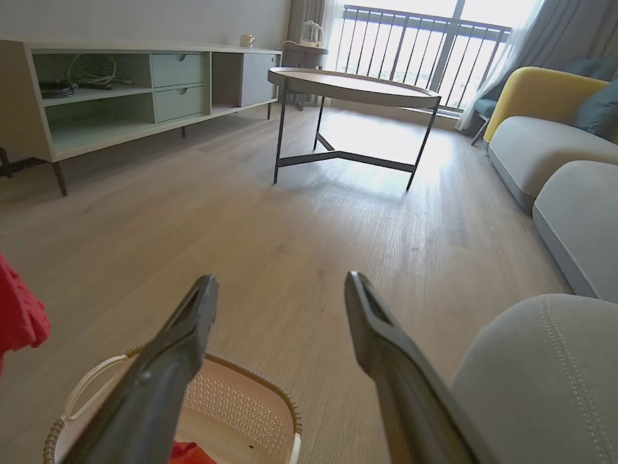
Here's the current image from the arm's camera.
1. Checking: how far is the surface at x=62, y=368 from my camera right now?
57.3 centimetres
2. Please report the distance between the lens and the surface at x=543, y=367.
37.5 centimetres
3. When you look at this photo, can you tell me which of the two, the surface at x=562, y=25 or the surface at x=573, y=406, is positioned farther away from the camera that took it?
the surface at x=562, y=25
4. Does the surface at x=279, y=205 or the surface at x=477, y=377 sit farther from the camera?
the surface at x=279, y=205
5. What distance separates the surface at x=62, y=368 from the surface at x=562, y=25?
408.8 centimetres
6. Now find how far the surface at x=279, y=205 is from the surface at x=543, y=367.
106.8 centimetres
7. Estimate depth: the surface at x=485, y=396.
44.6 centimetres
